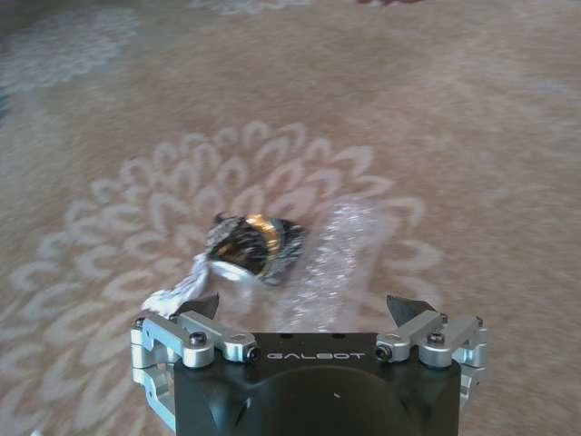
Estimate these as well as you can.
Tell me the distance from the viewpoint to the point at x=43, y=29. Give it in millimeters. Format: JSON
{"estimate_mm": 782}
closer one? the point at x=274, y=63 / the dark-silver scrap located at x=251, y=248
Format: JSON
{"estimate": "dark-silver scrap located at x=251, y=248"}
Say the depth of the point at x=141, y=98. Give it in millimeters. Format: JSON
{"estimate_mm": 575}
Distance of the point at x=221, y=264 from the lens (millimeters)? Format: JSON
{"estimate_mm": 328}
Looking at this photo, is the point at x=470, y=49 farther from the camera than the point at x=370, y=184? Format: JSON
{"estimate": true}
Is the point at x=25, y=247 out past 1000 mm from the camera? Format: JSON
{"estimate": false}
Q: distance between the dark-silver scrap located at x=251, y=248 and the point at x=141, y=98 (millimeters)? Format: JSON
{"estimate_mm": 388}
